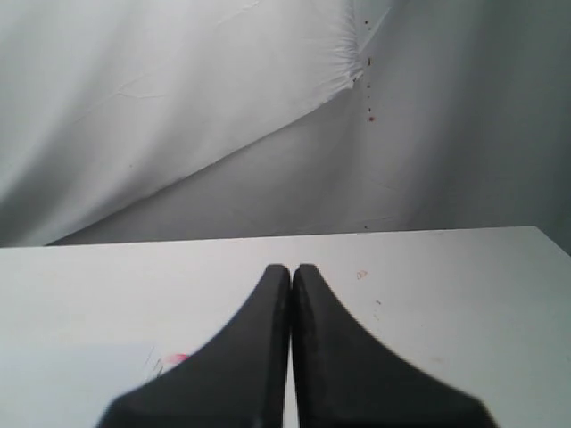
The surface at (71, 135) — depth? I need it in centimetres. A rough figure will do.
That's 96cm.
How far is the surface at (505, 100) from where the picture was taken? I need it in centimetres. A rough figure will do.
It's roughly 90cm from the lens.
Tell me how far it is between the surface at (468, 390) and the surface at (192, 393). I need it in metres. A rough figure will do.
Just about 0.40m.
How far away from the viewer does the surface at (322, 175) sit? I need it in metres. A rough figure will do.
It's about 0.98m away.
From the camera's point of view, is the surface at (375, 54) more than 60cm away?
Yes
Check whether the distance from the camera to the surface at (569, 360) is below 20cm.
No
